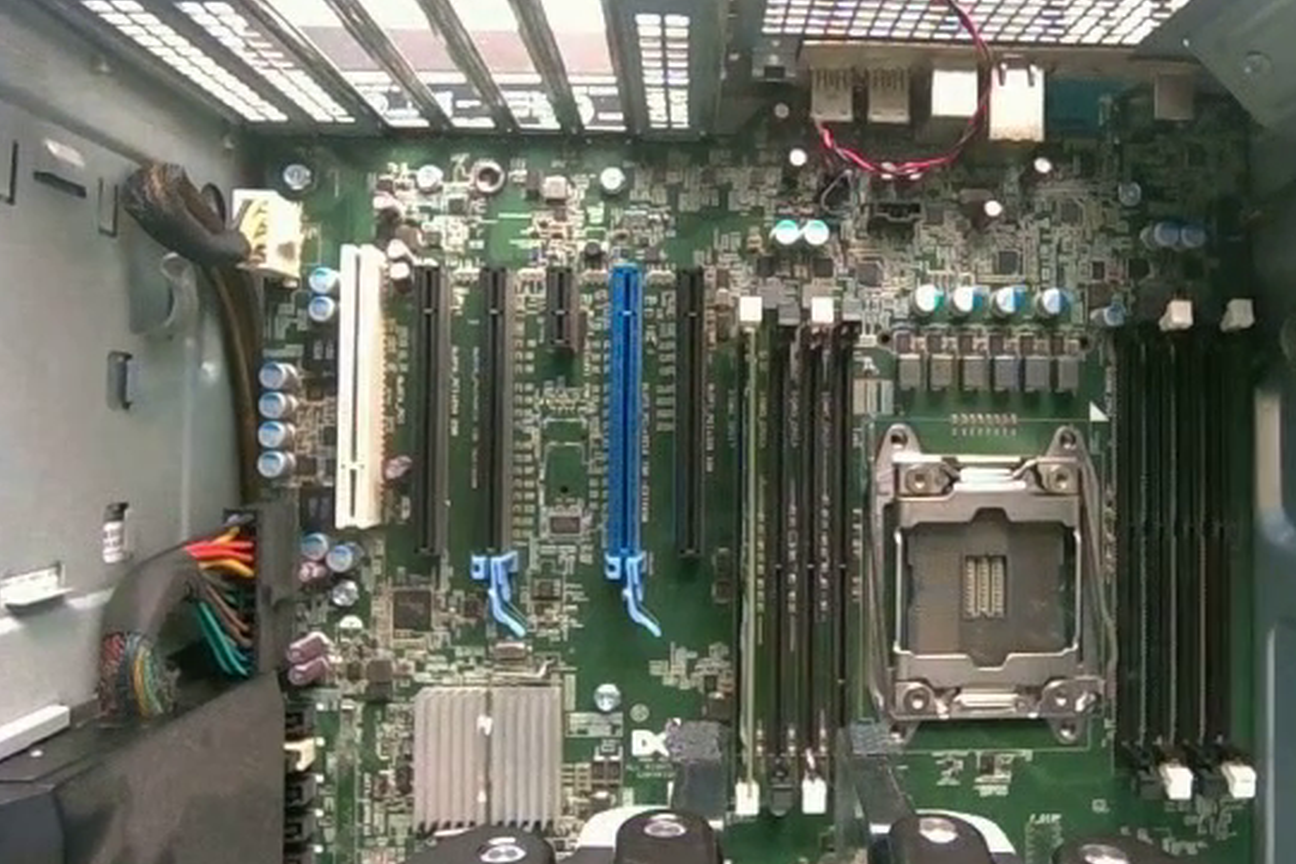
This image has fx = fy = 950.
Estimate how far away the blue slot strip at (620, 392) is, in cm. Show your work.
Real size ≈ 10.9 cm
Endpoints: (614, 269), (633, 620)
Apparent size = √((633 - 614)² + (620 - 269)²) = 352 px
Distance from the camera = focal length · real size / apparent size = 950 · 10.9 / 352 = 29.4 cm
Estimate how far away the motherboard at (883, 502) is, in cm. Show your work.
Real size ≈ 30.7 cm
Endpoints: (302, 536), (1246, 482)
Apparent size = √((1246 - 302)² + (536 - 482)²) = 946 px
Distance from the camera = focal length · real size / apparent size = 950 · 30.7 / 946 = 30.8 cm
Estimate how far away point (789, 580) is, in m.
0.302
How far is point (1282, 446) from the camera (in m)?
0.306
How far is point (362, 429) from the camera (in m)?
0.287
